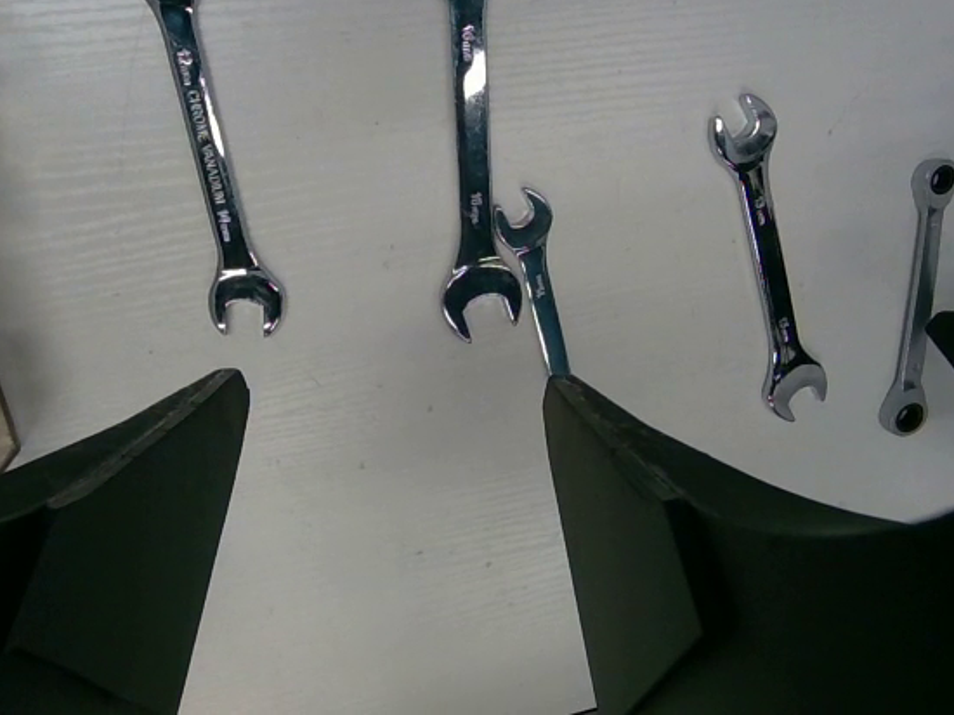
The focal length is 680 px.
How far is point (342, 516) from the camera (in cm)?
30.5
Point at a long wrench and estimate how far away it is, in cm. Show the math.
Position in the image: (902, 412)
Endpoints: (900, 435), (937, 159)
Apparent size = sqrt((937 - 900)^2 + (435 - 159)^2) = 278 px
Physical size ≈ 13.9 cm
Depth = focal length * physical size / apparent size = 680 * 13.9 / 278 = 34.0 cm
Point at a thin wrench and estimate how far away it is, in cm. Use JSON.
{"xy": [524, 236], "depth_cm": 28.4}
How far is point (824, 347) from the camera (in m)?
0.325
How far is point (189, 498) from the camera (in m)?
0.116
